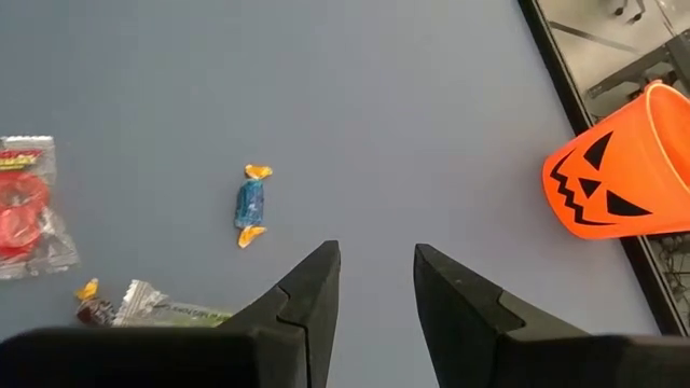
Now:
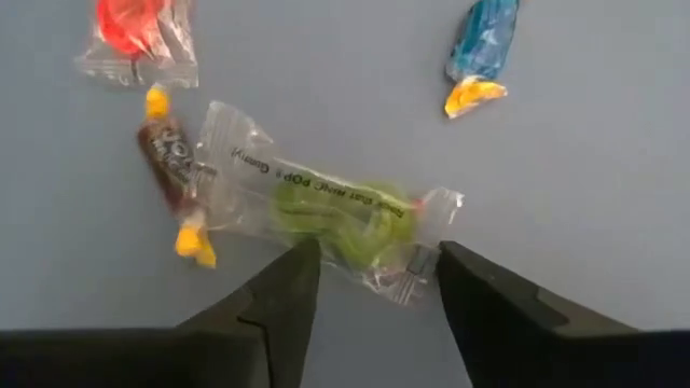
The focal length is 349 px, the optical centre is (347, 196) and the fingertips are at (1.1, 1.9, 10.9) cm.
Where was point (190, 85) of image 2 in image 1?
[68, 267]
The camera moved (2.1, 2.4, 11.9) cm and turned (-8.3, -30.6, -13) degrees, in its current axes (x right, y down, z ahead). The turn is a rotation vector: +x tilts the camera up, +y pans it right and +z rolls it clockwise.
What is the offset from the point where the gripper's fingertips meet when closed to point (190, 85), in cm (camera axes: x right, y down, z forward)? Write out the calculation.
Match in image 1: (68, 267)
Lens distortion: small
Without the rotation = (68, 267) rotated by (8.3, 30.6, 13) degrees = (296, 174)
Disparity in x = 296 - 190 = 106 px
Pixels from centre = 296 - 347 = -51 px
Depth = (focal length * move right - pixels from centre * move ahead) / disparity = (349 * 2.1 - (-51) * 11.9) / 106 = (732.9 - (-606.9)) / 106 = 1339.8 / 106 = 12.6 cm
Right of the camera = (x - centre x) * depth / focal length = (190 - 347) * 12.6 / 349 = -5.7 cm
Down from the camera = (y - centre y) * depth / focal length = (85 - 196) * 12.6 / 349 = -4.0 cm
From the fingertips = (right, down, depth) - fingertips = (-5.7, -4.0, 12.6) - (1.1, 1.9, 10.9) = (-6.8, -5.9, 1.7) cm
Is that point where the fingertips would close? no
